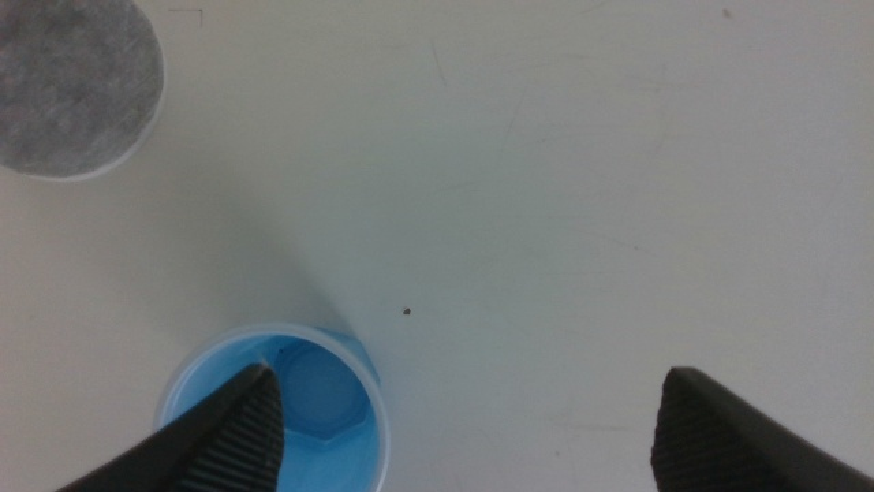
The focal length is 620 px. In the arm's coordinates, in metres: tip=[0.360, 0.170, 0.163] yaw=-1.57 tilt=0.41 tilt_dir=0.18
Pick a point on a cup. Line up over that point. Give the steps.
Cup: pixel (321, 397)
Spot straight below the gripper: (480, 335)
Error right in the image ≈ -0.067 m
Error up in the image ≈ -0.026 m
Image right, in the arm's axes = (cos(yaw), sin(yaw)) = (cos(-1.57), sin(-1.57)) = (0.001, -1.000)
Image up, in the arm's axes = (-sin(yaw), cos(yaw)) = (1.000, 0.001)
Move = error right × image right + error up × image up = -0.067 × (0.001, -1.000) + (-0.026) × (1.000, 0.001) = (-0.026, 0.067) m
Target = tip + move = (0.360, 0.170) + (-0.026, 0.067) = (0.334, 0.237) m
Length of the move = √((-0.026)² + 0.067²) = 0.072 m
Already lined up (within 0.02 m)? 0.072 ≥ 0.02, so no
